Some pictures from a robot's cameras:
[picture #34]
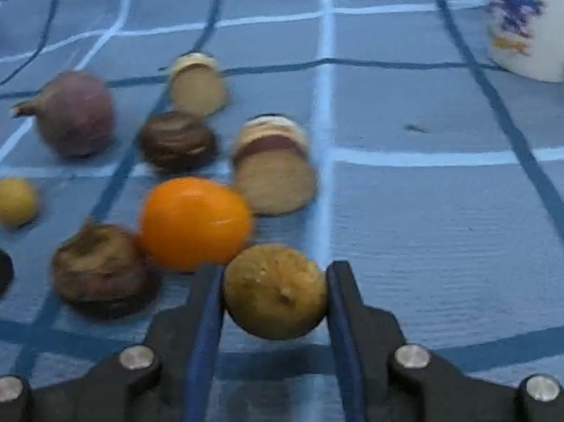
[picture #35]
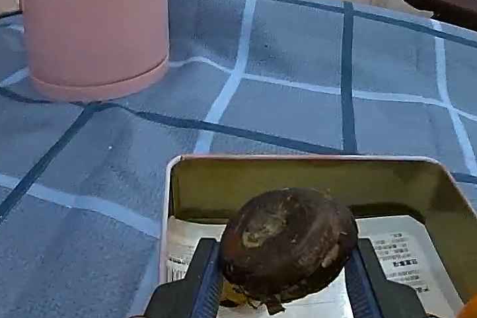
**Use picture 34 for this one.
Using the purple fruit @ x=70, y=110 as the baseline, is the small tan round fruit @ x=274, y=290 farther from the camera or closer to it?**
Closer

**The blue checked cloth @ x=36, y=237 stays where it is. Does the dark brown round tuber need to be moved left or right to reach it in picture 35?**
Left

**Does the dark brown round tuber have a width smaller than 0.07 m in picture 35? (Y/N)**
Y

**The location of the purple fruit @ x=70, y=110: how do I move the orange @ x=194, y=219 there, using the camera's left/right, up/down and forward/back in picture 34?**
Left by 0.078 m, up by 0.048 m, forward by 0.062 m

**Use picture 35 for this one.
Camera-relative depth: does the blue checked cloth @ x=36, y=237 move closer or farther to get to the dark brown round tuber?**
Closer

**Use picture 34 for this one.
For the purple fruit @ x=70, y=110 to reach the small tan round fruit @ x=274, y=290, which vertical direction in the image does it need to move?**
Down

